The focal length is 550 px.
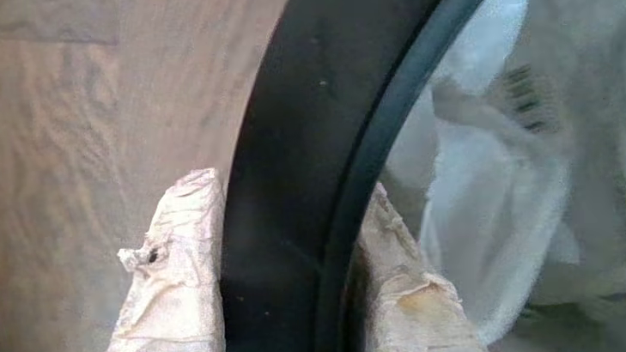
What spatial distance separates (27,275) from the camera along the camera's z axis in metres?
0.516

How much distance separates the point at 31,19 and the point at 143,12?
9.8cm

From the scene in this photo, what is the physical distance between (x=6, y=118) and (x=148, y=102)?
138 millimetres

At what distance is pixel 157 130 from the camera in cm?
45.7

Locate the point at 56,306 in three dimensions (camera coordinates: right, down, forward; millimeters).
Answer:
(-260, 132, 524)

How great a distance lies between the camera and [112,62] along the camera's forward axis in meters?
0.442

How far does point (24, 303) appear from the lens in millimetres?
528

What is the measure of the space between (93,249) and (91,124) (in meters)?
0.121

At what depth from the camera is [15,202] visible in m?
0.491

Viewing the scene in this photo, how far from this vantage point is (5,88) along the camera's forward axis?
0.457 m

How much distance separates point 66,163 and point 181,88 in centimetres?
13.1

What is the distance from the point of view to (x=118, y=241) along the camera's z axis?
493 millimetres

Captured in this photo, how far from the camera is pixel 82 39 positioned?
1.437 feet

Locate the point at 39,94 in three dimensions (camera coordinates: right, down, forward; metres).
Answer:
(-0.235, -0.072, 0.456)
